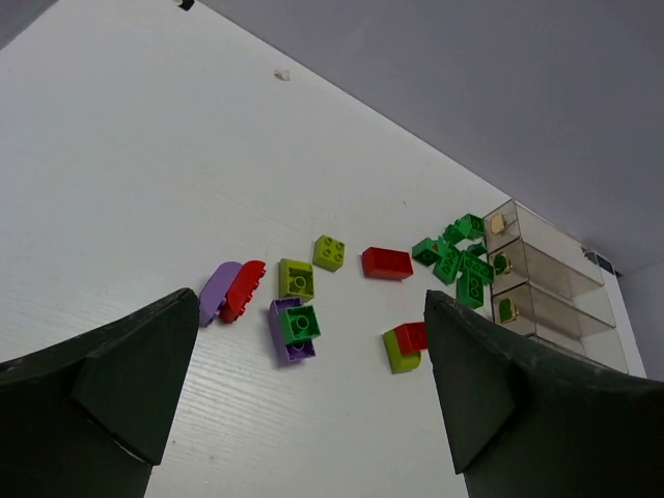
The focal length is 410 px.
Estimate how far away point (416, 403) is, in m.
0.470
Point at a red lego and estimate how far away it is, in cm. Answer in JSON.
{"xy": [381, 264], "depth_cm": 50.8}
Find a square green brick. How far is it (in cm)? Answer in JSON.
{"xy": [328, 249], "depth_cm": 47.6}
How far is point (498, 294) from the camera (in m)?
0.611
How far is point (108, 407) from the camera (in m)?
0.089
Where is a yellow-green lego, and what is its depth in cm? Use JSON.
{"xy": [296, 274], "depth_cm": 44.5}
